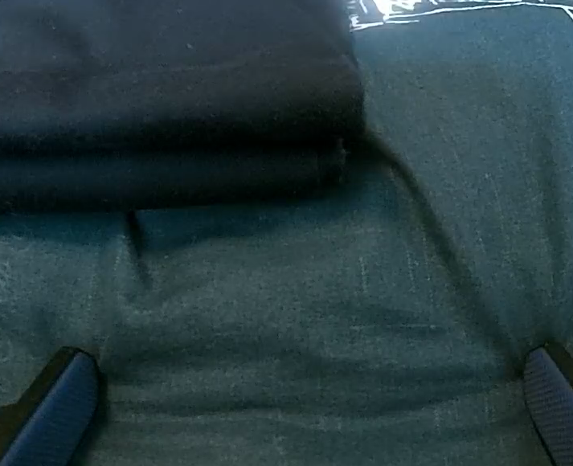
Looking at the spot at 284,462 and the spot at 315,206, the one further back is the spot at 315,206.
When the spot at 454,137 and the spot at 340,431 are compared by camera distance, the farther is the spot at 454,137.
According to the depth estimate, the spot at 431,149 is 0.113 m from the camera.
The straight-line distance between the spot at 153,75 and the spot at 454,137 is 0.073 m.
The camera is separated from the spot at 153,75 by 0.105 m.
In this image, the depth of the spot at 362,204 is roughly 0.107 m.
